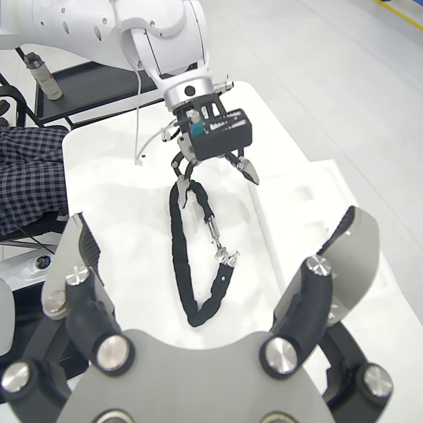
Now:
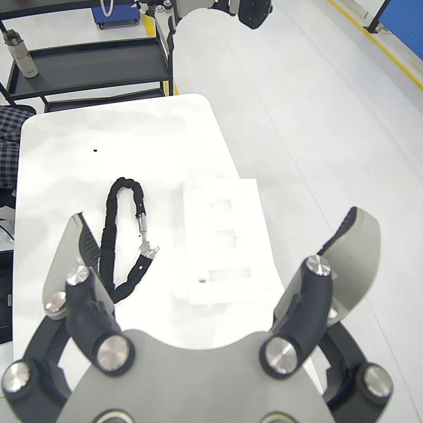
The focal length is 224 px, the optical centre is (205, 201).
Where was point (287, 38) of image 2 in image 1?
[299, 20]
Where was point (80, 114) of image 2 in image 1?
[120, 121]
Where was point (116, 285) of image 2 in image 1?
[199, 303]
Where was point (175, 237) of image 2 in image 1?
[253, 238]
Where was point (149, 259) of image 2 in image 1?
[231, 267]
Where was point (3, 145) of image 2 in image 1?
[44, 166]
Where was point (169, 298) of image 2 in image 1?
[263, 311]
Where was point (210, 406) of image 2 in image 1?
on the gripper
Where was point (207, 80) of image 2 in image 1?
[226, 76]
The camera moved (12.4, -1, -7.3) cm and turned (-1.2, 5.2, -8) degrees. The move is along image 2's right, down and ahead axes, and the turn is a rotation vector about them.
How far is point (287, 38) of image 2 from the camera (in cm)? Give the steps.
Match in image 1: (299, 20)
Lens distortion: too large to triangulate
Depth by eye ≈ 205.9 cm
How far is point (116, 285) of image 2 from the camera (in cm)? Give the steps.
Match in image 1: (199, 303)
Lens distortion: small
Without the rotation = (199, 303) rotated by (1.2, -5.2, 8) degrees = (165, 295)
Disparity in x = 165 − 116 = 49 px
Pixels from centre = 165 − 205 = -40 px
Depth = (focal length × move right − pixels from centre × move ahead) / disparity = (224 × 12.4 − (-40) × (-7.3)) / 49 = (2777.6 − 292) / 49 = 2485.6 / 49 = 50.7 cm
